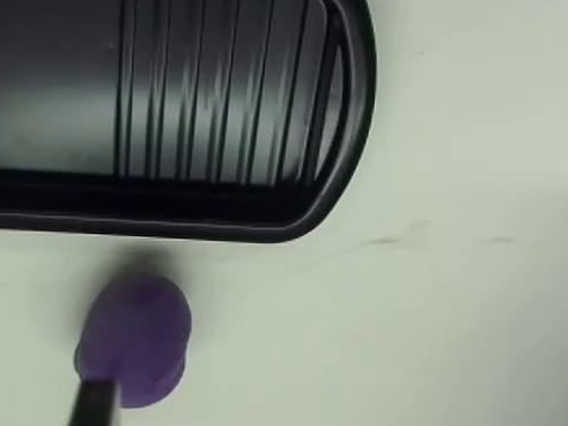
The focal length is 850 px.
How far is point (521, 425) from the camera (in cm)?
60.0
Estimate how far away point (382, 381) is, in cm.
57.5
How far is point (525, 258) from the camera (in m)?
0.522
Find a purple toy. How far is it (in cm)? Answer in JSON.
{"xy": [134, 331], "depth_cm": 48.1}
